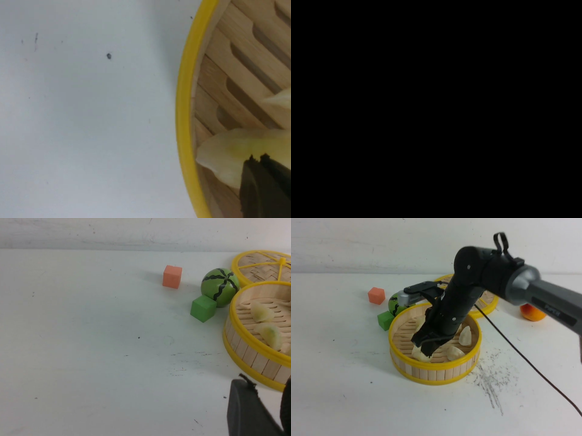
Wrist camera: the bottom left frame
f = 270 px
> Is the green cube near [203, 308] more than 0.03 m in width?
yes
> What is the depth value of the green cube near [203, 308]?
0.510 m
> How far from the camera would you say the watermelon ball near [220, 287] is?
0.522 m
